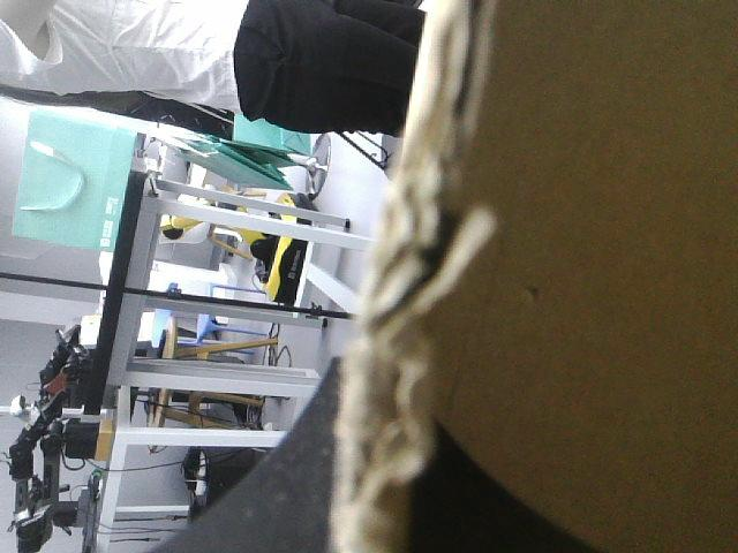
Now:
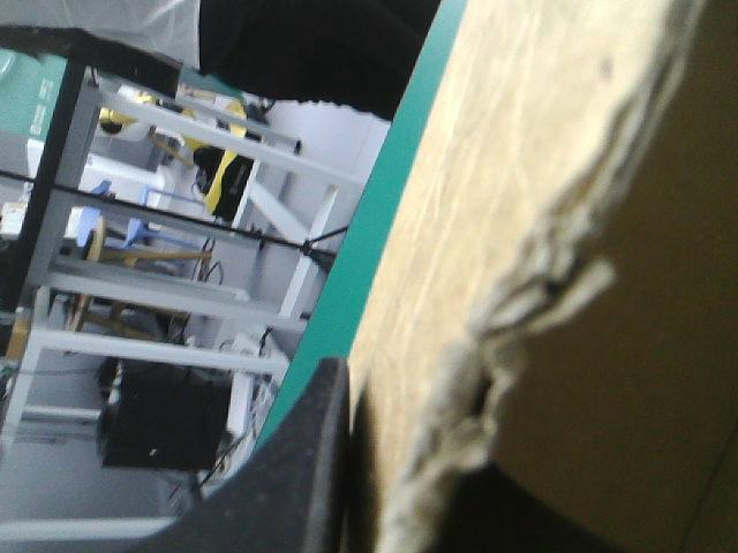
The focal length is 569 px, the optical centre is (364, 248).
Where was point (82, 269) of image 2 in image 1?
[158, 366]
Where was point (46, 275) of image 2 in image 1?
[125, 375]
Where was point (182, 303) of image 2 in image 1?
[256, 388]
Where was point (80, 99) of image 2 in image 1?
[142, 210]
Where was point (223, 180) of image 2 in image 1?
[280, 266]
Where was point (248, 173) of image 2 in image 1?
[303, 255]
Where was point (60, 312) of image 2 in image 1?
[142, 411]
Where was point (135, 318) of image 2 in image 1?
[213, 410]
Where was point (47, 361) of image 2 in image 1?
[134, 458]
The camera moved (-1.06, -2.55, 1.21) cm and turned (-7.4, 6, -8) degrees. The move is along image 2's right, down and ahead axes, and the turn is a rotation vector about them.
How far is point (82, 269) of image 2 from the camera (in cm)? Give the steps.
In image 1: (158, 366)
Lens distortion: small
Corrected for the turn = (158, 366) rotated by (7.4, -6, 8) degrees = (82, 260)
Disparity in y = 260 - 269 = -9 px, too small to triangulate
Depth by eye ≈ 188.2 cm
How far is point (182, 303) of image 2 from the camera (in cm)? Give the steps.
In image 1: (256, 388)
Lens distortion: small
Corrected for the turn = (256, 388) rotated by (7.4, -6, 8) degrees = (182, 294)
Disparity in y = 294 - 303 = -9 px, too small to triangulate
Depth by eye ≈ 190.5 cm
